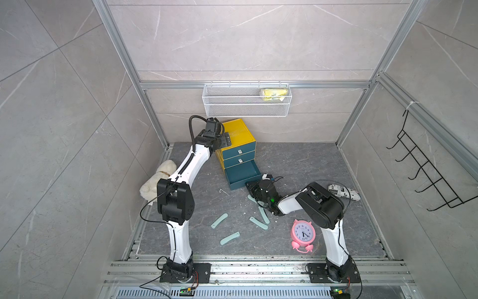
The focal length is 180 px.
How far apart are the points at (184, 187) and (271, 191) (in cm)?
39.3
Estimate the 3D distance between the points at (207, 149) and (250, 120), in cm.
54.8
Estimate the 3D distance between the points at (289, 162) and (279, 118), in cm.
28.1
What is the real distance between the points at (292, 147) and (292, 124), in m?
0.151
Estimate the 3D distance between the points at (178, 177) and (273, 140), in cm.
84.4
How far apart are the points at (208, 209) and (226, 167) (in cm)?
24.0
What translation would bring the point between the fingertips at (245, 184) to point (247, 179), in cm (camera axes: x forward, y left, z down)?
-2.6, -1.0, -2.7
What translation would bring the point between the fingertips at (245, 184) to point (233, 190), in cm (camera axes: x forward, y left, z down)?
1.3, 6.9, 3.7
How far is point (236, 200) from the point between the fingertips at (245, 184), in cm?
10.2
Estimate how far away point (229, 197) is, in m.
0.977
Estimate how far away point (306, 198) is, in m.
0.578
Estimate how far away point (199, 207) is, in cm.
94.8
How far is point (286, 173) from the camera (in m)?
1.078
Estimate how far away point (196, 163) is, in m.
0.594
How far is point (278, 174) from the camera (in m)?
1.074
